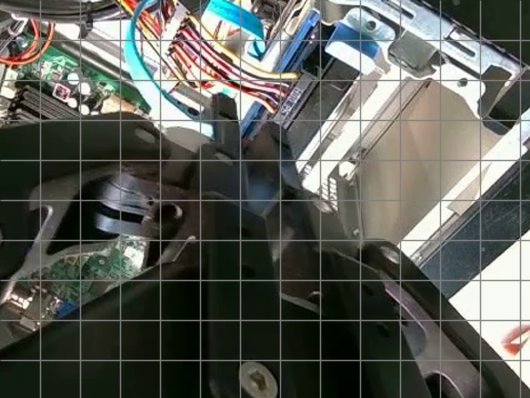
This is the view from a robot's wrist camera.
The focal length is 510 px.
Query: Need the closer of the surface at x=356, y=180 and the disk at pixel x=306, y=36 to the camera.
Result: The disk at pixel x=306, y=36 is the nearer one.
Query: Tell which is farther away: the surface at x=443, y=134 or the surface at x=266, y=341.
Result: The surface at x=443, y=134 is deeper.
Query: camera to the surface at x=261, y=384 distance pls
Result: That's 66 mm.
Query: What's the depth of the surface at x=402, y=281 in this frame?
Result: 118 mm, roughly.
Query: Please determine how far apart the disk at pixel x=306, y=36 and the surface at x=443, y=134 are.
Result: They're about 119 mm apart.
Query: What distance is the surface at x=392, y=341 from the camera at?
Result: It's 87 mm away.
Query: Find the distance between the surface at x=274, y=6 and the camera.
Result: Roughly 296 mm from the viewpoint.
